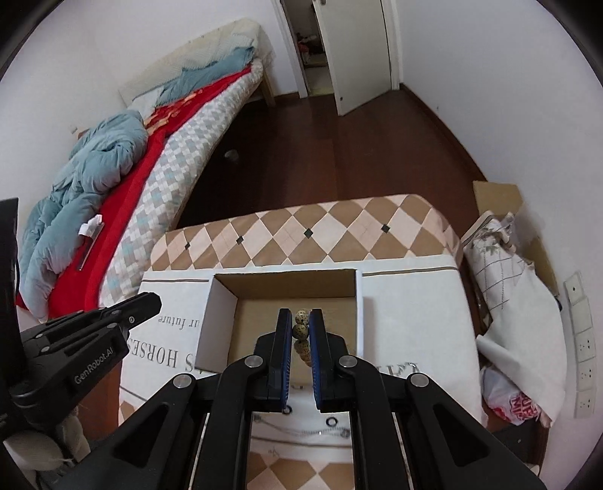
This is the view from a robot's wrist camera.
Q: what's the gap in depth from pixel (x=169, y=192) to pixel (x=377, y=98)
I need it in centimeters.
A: Around 97.8 cm
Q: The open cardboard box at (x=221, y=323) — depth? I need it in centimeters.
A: Around 28.4 cm
